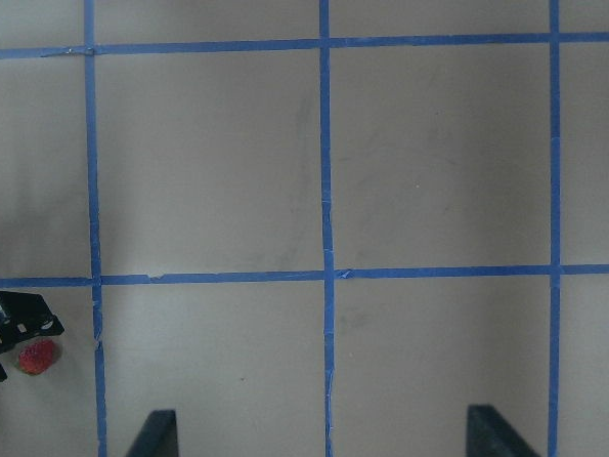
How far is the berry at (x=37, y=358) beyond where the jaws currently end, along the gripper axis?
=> 0.304m.
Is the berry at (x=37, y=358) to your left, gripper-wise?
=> Yes.
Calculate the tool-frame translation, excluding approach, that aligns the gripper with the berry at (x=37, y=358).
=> Left 0.261m / down 0.085m.
